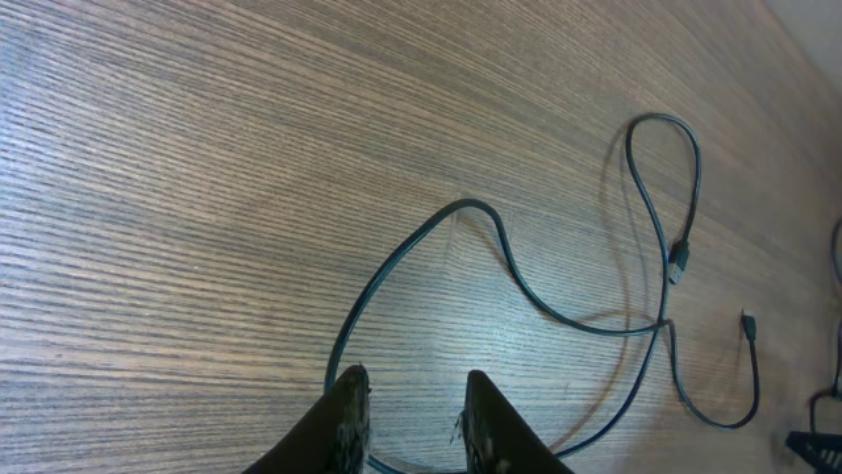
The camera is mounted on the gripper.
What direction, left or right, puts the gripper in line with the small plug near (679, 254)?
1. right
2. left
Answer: 1
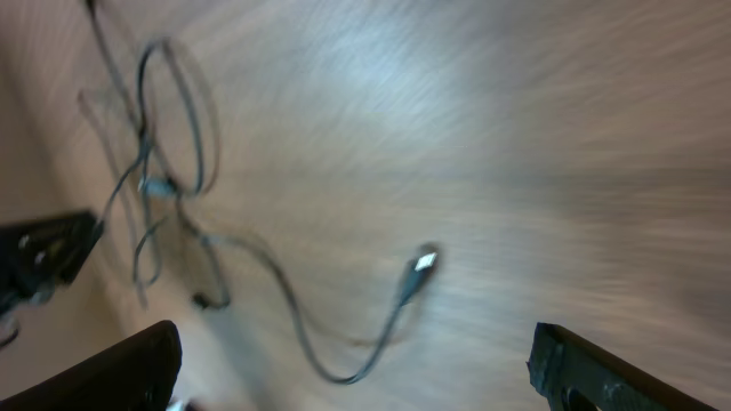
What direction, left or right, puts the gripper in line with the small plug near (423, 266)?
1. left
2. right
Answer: 2
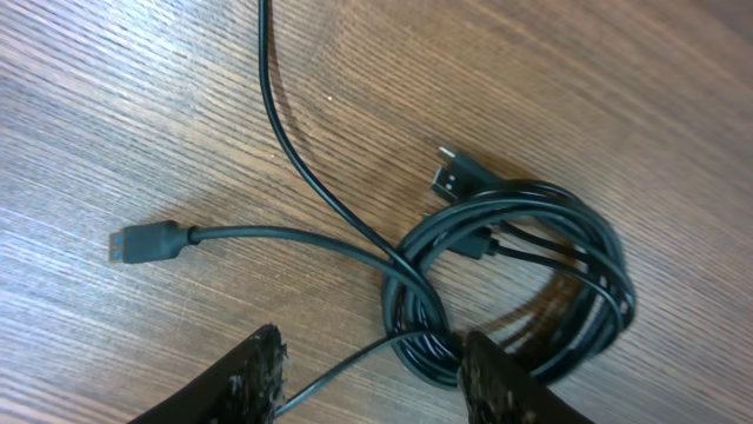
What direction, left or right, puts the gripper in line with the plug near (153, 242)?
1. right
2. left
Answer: 2
